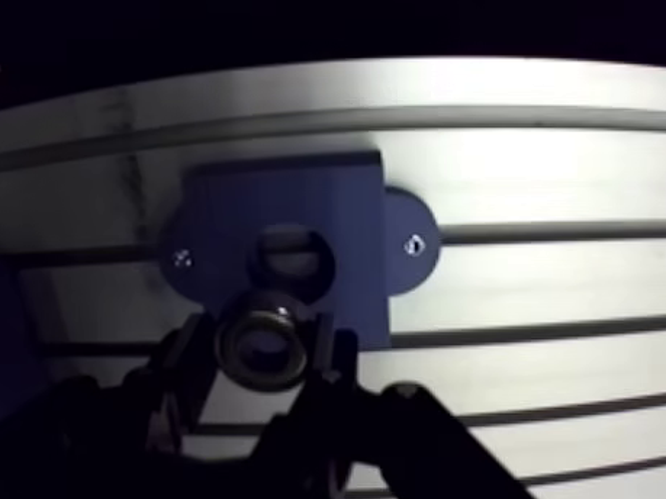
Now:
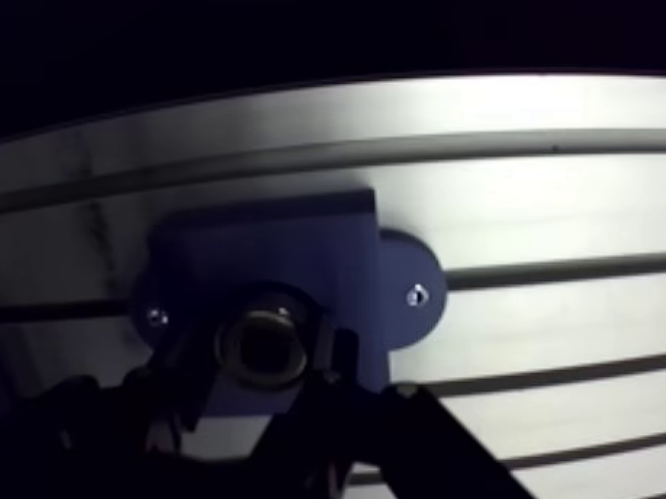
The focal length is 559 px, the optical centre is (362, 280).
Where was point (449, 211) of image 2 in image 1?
[445, 173]
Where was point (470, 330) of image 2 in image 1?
[461, 281]
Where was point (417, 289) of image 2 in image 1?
[414, 239]
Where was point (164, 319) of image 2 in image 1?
[188, 263]
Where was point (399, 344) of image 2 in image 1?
[398, 290]
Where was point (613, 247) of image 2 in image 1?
[590, 213]
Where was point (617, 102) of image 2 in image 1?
[594, 84]
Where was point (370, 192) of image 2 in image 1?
[377, 153]
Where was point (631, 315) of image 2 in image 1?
[608, 278]
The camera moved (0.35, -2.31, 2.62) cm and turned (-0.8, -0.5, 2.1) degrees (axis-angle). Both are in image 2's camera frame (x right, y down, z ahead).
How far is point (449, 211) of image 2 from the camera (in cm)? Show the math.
Match in image 1: (445, 173)
Lens distortion: small
Corrected for the turn = (445, 173) rotated by (0.8, 0.5, -2.1) degrees = (446, 162)
Disparity in y = 162 − 211 = -49 px
Pixels from centre = 162 − 280 = -118 px
Depth = (focal length × move down − pixels from centre × move ahead) ÷ disparity = (559 × (-2.31) − (-118) × 2.62) ÷ (-49) = (-1291.29 − (-309.16)) ÷ (-49) = -982.13 ÷ (-49) = 20.0 cm
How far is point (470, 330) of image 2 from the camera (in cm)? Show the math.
Match in image 1: (461, 281)
Lens distortion: small
Corrected for the turn = (461, 281) rotated by (0.8, 0.5, -2.1) degrees = (466, 269)
Disparity in y = 269 − 330 = -61 px
Pixels from centre = 269 − 280 = -11 px
Depth = (focal length × move down − pixels from centre × move ahead) ÷ disparity = (559 × (-2.31) − (-11) × 2.62) ÷ (-61) = (-1291.29 − (-28.82)) ÷ (-61) = -1262.47 ÷ (-61) = 20.7 cm
